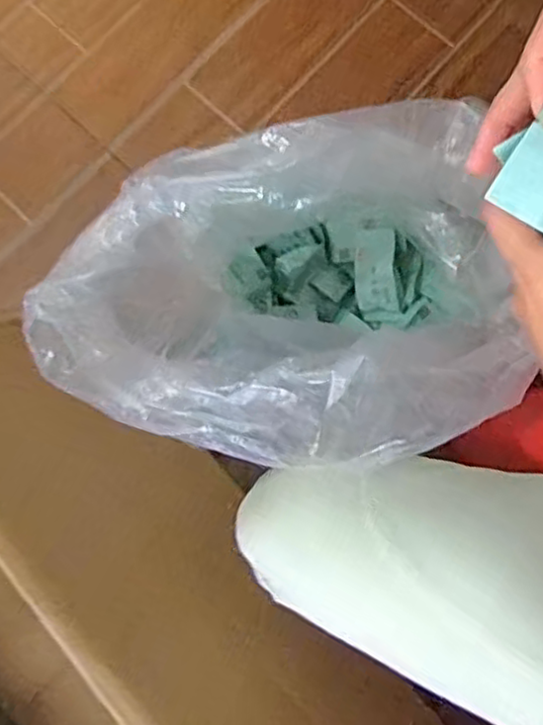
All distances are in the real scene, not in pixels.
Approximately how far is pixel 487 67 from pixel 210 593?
85.5cm

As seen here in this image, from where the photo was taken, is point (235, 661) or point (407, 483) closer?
point (407, 483)

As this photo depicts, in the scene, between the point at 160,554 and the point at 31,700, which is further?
the point at 31,700

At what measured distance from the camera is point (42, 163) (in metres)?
1.094

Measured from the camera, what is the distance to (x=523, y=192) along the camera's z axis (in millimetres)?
250

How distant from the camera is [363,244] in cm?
83.9

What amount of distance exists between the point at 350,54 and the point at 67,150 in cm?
47.0

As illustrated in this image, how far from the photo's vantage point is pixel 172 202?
0.570 metres

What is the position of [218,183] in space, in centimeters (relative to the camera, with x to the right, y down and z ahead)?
(-4.2, -15.1, 55.6)

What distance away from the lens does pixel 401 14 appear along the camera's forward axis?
998 mm

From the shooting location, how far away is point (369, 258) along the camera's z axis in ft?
2.750

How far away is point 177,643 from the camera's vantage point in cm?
56.2

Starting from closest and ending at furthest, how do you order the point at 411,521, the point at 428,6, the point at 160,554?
the point at 411,521 < the point at 160,554 < the point at 428,6

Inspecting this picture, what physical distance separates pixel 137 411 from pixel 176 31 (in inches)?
33.13

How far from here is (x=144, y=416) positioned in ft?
1.658

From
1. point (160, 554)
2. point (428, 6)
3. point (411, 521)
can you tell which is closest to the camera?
point (411, 521)

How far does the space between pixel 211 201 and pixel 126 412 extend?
18.6 cm

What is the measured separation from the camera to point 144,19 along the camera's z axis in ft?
3.617

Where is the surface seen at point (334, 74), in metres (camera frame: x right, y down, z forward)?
(0.099, -0.454, 1.005)

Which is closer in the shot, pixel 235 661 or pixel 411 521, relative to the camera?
pixel 411 521

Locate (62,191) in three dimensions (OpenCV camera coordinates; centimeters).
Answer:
(-31.2, -27.2, 107.5)

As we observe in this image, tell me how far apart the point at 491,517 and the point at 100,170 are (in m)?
0.812

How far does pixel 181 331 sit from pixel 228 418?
12.5cm
